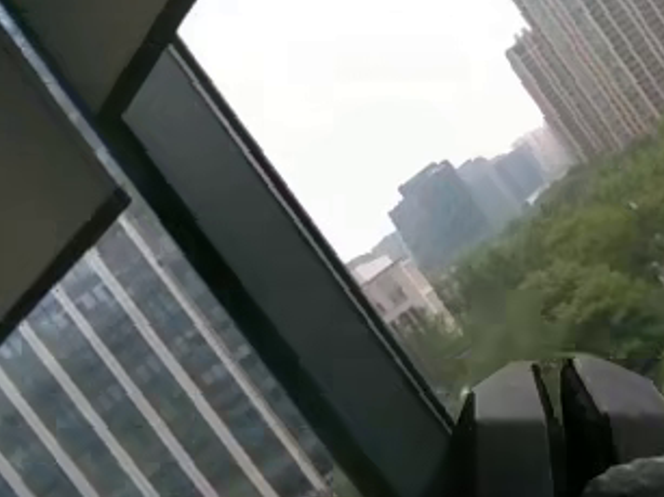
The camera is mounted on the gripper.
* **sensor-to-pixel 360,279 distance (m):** 1.4
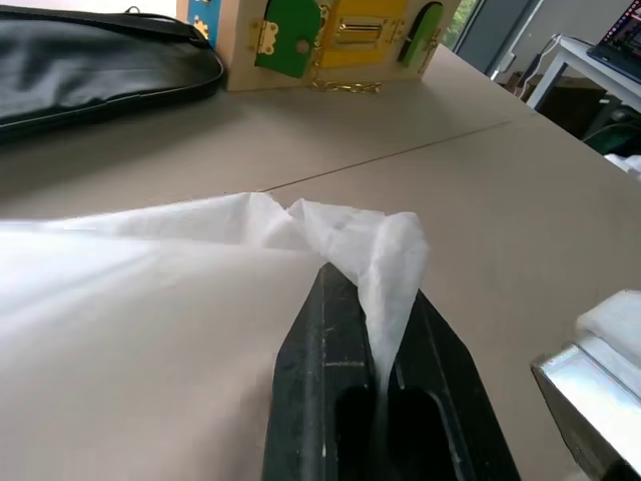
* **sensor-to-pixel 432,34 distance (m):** 0.5
